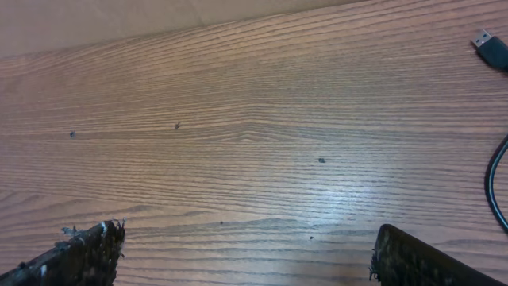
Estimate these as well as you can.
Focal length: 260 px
The forward distance from the fingertips along the approach axis to the black USB plug @ (491, 46) is 18.4 centimeters.
The horizontal and vertical correction to target the black USB plug @ (491, 46) is 22.3 centimeters right and 5.3 centimeters up.
